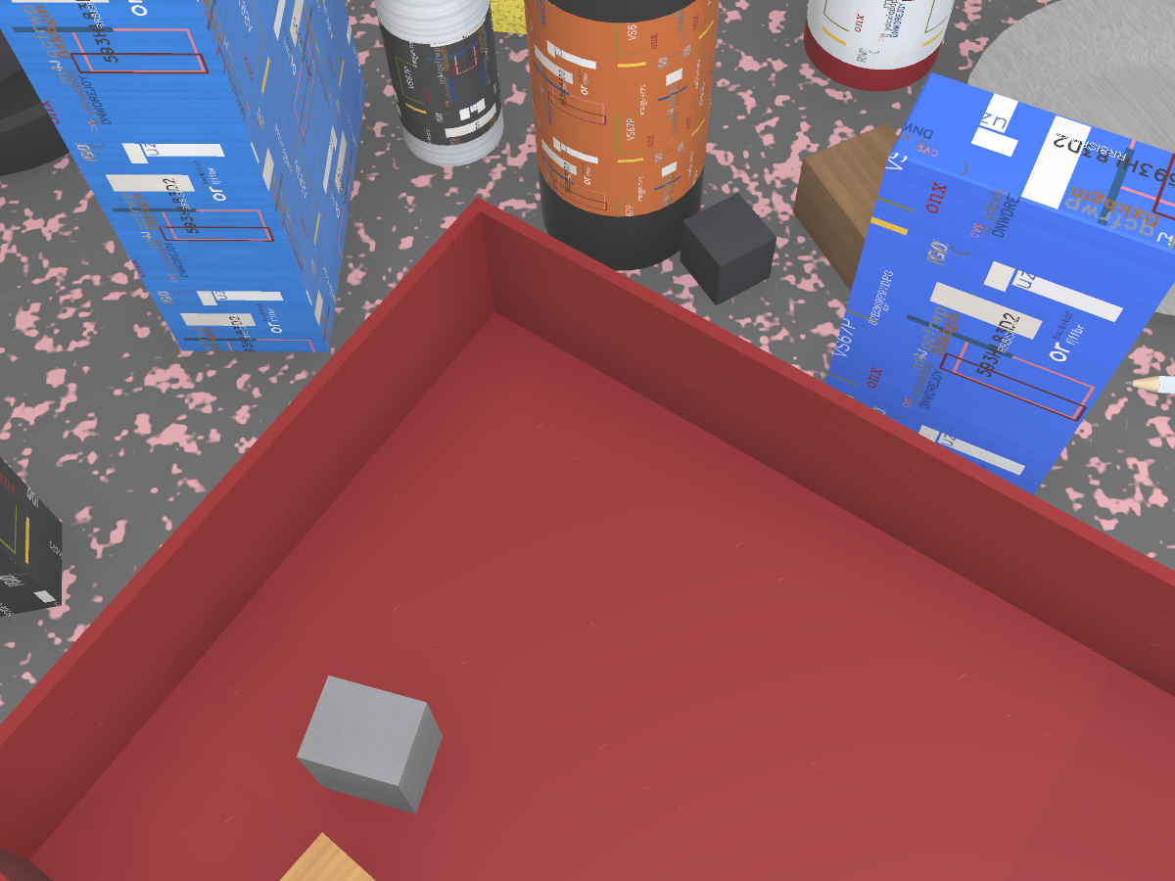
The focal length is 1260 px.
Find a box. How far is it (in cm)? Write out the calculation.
Location: (1004, 276)
Edge pixels: (864, 244), (1138, 335)
Size in pixels = √((1138 − 864)² + (335 − 244)²) = 289 px
True size ≈ 9.4 cm
Depth = focal length × true size ÷ size in pixels = 1260 × 9.4 ÷ 289 = 41.0 cm
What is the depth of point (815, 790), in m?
0.468
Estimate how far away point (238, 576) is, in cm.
49.0
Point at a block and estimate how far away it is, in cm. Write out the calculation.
Location: (727, 249)
Edge pixels: (687, 269), (767, 227)
Size in pixels = √((767 − 687)² + (269 − 227)²) = 90 px
True size ≈ 4.1 cm
Depth = focal length × true size ÷ size in pixels = 1260 × 4.1 ÷ 90 = 57.4 cm
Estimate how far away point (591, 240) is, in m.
0.570
